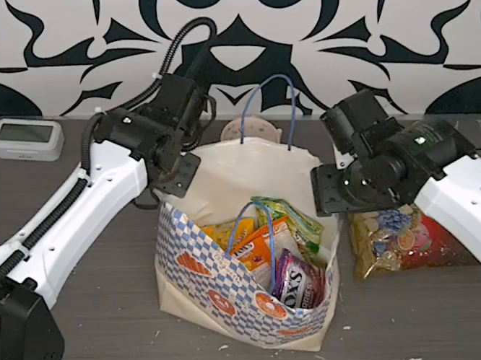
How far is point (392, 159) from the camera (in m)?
0.545
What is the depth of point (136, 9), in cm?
107.5
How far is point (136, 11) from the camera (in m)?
1.077
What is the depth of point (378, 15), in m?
1.092
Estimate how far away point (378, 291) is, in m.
0.970
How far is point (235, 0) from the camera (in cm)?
105.5
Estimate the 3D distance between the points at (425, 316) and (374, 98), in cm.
50.4
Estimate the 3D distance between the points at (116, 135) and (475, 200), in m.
0.367
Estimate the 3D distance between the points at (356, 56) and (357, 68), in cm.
3.2
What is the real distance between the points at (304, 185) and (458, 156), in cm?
39.5
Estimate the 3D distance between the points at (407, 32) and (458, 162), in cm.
67.3
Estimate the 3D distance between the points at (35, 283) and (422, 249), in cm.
70.9
